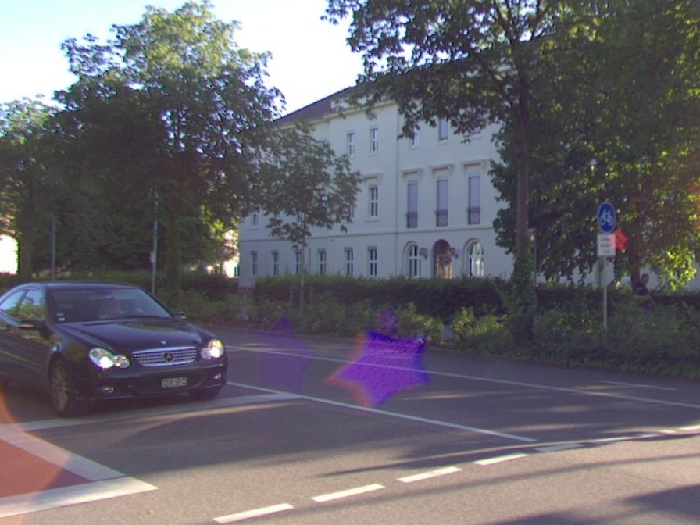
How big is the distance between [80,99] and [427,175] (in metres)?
25.8

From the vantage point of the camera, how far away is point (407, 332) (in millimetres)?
18885

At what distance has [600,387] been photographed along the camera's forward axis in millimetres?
11115

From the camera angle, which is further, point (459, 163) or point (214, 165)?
point (459, 163)

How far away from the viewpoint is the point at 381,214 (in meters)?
52.4

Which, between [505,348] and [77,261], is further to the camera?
[77,261]

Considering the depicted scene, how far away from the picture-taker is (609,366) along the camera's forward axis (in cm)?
1374

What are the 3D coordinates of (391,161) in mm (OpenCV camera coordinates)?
(2837, -6473, 51743)

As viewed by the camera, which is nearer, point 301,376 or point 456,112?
point 301,376

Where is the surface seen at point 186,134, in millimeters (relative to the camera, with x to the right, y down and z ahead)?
(-5140, -4041, 26793)

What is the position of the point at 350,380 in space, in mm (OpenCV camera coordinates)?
(41, 1713, 11895)

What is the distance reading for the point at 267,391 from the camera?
1017cm

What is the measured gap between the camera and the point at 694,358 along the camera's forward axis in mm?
12644

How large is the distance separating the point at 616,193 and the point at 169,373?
1607 cm

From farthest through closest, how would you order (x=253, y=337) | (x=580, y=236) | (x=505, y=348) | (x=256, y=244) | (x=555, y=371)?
(x=256, y=244) → (x=580, y=236) → (x=253, y=337) → (x=505, y=348) → (x=555, y=371)

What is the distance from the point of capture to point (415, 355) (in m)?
17.0

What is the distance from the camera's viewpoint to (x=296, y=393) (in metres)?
10.2

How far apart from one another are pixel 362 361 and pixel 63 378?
7258 mm

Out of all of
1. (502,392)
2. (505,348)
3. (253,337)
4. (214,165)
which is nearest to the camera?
(502,392)

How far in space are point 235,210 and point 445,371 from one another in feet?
57.1

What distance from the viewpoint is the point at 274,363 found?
14432 mm

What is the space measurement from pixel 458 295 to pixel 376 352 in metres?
8.54

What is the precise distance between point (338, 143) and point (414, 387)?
46.7 m
